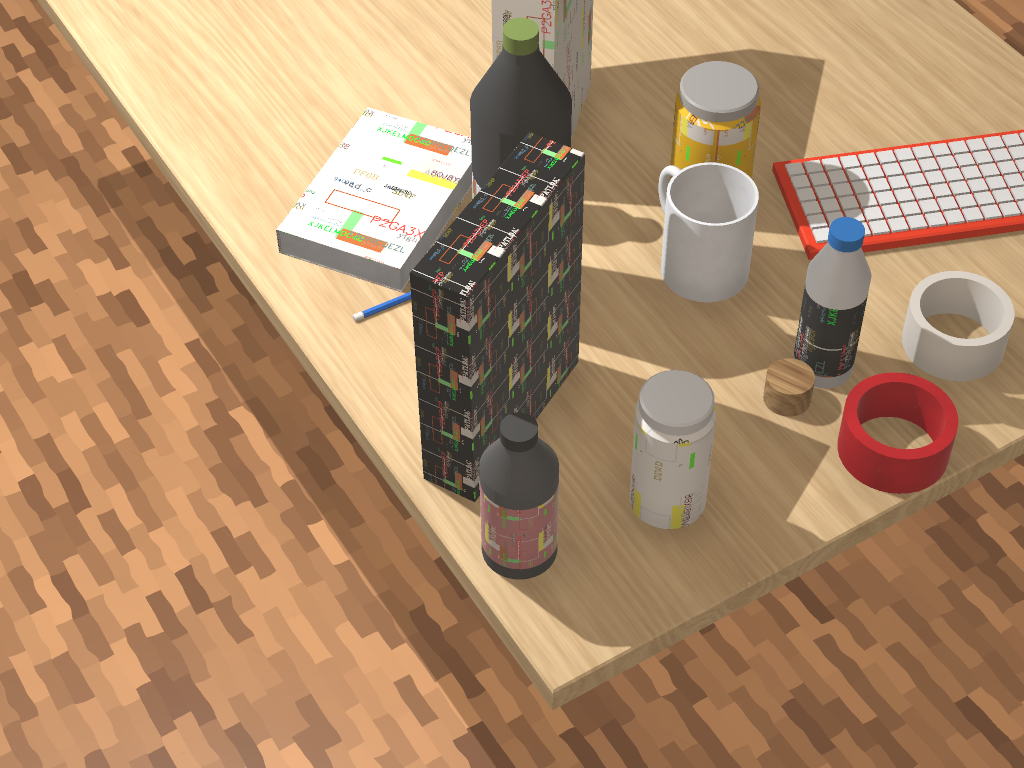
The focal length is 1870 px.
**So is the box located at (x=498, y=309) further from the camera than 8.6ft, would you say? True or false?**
false

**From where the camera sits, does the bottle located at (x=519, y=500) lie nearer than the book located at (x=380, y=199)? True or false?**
true

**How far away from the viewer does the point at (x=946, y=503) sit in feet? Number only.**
8.2

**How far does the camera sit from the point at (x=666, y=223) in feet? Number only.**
5.7

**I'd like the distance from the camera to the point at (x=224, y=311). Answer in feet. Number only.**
9.0

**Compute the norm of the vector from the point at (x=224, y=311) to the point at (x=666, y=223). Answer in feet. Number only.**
3.7

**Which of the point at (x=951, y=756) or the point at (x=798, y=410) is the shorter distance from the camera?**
point at (x=798, y=410)

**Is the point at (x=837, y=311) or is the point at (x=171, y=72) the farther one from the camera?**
point at (x=171, y=72)

